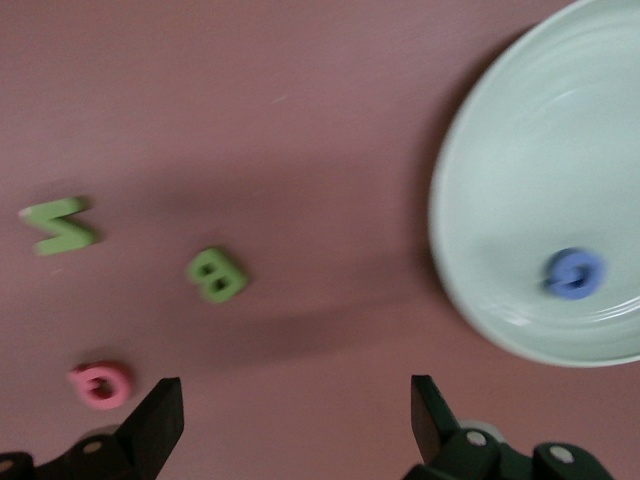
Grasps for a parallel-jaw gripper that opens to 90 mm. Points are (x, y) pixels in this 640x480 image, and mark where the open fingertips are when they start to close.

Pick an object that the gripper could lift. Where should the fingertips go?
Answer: [[190, 294], [245, 250]]

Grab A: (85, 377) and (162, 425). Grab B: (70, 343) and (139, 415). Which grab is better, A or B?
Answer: B

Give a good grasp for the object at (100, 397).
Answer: [[64, 353], [143, 404]]

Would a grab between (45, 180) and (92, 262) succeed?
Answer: Yes

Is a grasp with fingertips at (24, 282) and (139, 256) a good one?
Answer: No

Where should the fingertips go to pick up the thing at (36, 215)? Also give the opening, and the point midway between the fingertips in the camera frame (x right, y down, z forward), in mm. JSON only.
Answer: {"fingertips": [[24, 240], [104, 216]], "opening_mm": 53, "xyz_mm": [-152, -8, 226]}

